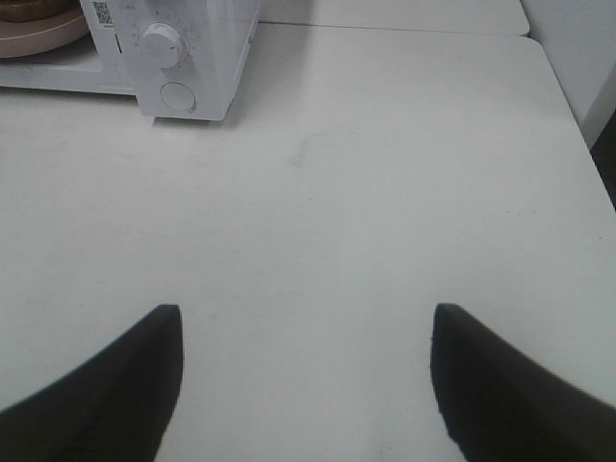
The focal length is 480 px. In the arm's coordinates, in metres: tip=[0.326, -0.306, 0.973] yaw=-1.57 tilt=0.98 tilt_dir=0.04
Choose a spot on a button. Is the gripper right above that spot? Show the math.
Button: at (178, 96)
Spot straight below the gripper: below the picture
Gap right in the picture ≈ -0.139 m
Gap up in the picture ≈ 0.347 m
Picture right, in the arm's axes = (cos(yaw), sin(yaw)) = (cos(-1.57), sin(-1.57)) = (0.001, -1.000)
Picture up, in the arm's axes = (-sin(yaw), cos(yaw)) = (1.000, 0.001)
Move = gap right × picture right + gap up × picture up = -0.139 × (0.001, -1.000) + 0.347 × (1.000, 0.001) = (0.347, 0.139) m
Goal = tip + move = (0.326, -0.306) + (0.347, 0.139) = (0.673, -0.167) m
Length of the move = √(0.347² + 0.139²) = 0.374 m
Lined up (within 0.02 m)? 0.374 ≥ 0.02, so no
